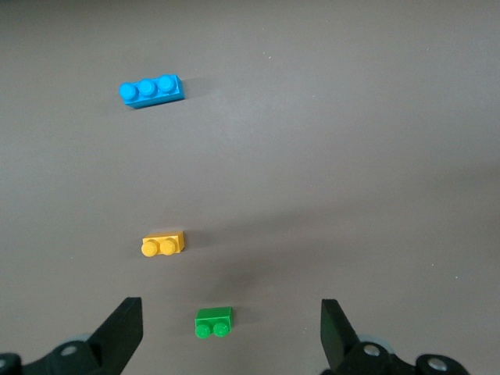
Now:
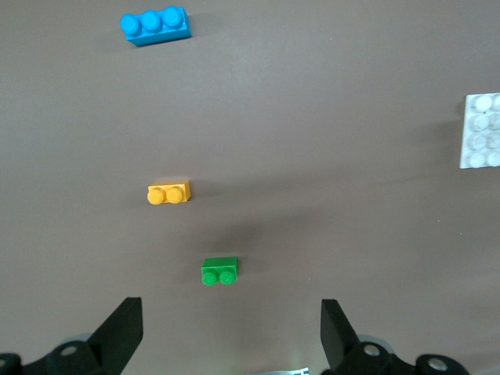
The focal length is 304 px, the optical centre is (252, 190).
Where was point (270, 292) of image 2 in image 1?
[266, 344]
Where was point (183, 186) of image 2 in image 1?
[176, 237]
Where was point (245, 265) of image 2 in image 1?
[240, 315]
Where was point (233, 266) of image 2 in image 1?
[228, 317]
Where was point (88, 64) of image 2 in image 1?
[89, 125]
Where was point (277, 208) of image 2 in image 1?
[270, 256]
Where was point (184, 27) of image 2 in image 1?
[177, 91]
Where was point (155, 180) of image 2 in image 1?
[150, 232]
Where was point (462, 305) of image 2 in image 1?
[469, 355]
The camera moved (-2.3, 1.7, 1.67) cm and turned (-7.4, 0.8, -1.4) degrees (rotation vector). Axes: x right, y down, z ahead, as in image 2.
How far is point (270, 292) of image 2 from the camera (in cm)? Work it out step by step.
Same point in image 1: (266, 344)
Lens distortion: small
Corrected for the turn = (266, 344) rotated by (7.4, -0.8, 1.4) degrees = (258, 298)
Parallax in x = 258 - 270 = -12 px
Pixels from centre = 258 - 252 = 6 px
Depth = (focal length · move right - pixels from centre · move ahead) / parallax = (304 · (-2.3) - 6 · 1.67) / (-12) = (-699.2 - 10.02) / (-12) = -709.22 / (-12) = 59.1 cm
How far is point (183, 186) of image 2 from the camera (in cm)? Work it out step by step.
Same point in image 1: (176, 237)
Lens distortion: small
Corrected for the turn = (176, 237) rotated by (7.4, -0.8, 1.4) degrees = (172, 196)
Parallax in x = 172 - 183 = -11 px
Pixels from centre = 172 - 252 = -80 px
Depth = (focal length · move right - pixels from centre · move ahead) / parallax = (304 · (-2.3) - (-80) · 1.67) / (-11) = (-699.2 - (-133.6)) / (-11) = -565.6 / (-11) = 51.4 cm
